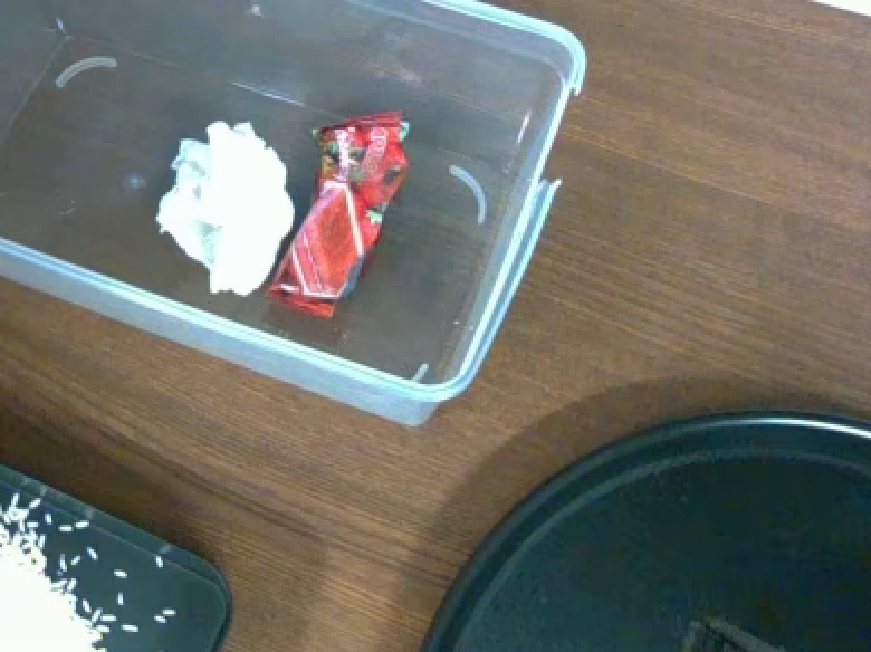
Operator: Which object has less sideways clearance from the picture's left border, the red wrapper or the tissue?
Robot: The tissue.
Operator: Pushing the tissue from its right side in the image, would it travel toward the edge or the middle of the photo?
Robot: The edge.
